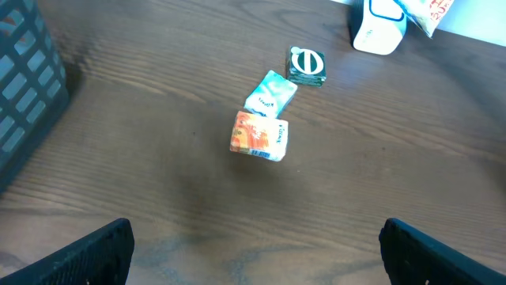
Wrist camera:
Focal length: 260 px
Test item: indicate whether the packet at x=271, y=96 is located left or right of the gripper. Right.
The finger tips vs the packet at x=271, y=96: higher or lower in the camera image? Lower.
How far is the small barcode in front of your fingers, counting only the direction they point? About 0.234 m.
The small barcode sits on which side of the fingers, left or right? Right.
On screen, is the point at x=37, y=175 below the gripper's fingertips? No.
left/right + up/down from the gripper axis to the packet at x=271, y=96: Right: 0.024 m, then down: 0.032 m.
